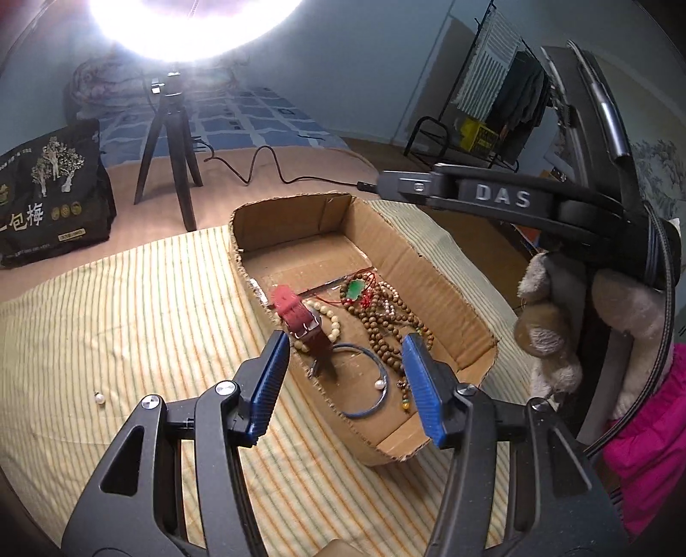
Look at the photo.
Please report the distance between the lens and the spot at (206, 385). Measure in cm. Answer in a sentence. The estimated depth of the spot at (206, 385) from the camera is 17.8 cm.
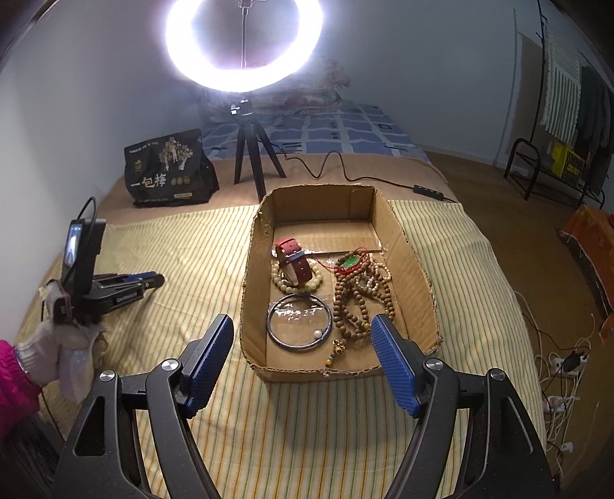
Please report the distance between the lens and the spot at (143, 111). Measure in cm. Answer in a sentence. The estimated depth of the spot at (143, 111) from the camera is 63.0 cm.
